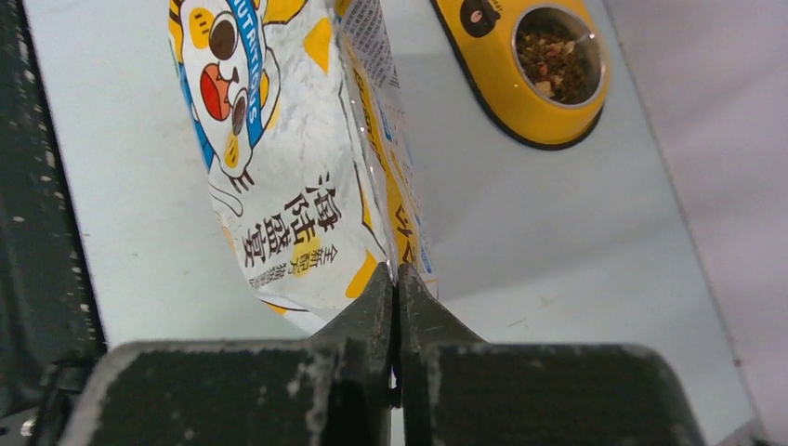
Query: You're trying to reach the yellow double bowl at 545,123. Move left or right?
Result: Right.
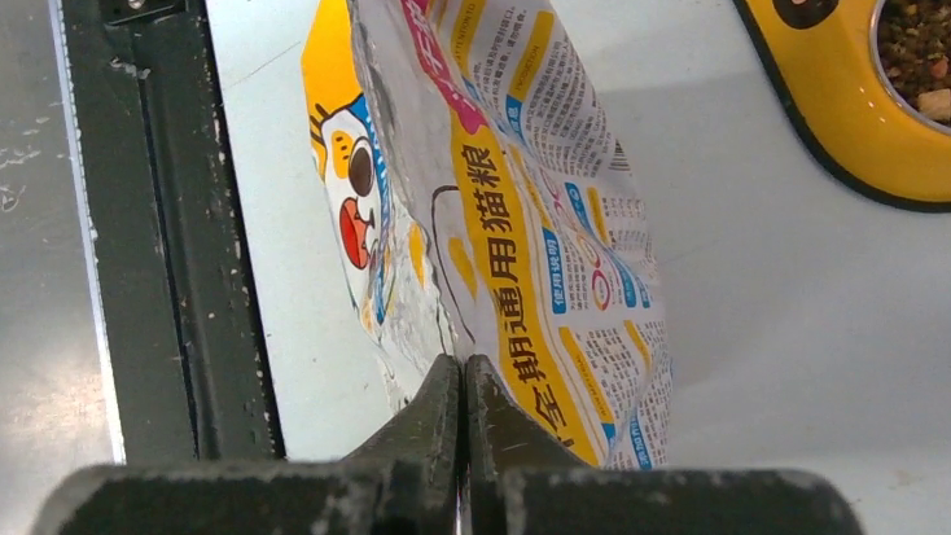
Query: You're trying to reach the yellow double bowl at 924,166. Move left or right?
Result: Right.
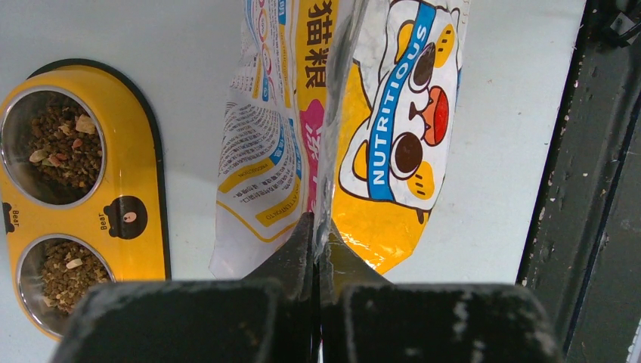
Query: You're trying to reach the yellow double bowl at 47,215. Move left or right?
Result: Left.
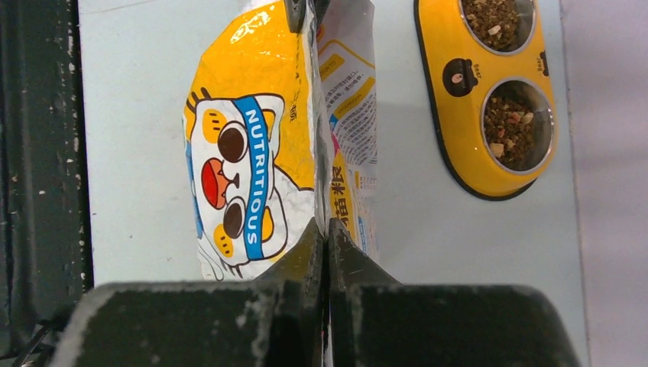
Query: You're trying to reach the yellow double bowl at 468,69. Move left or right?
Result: Right.
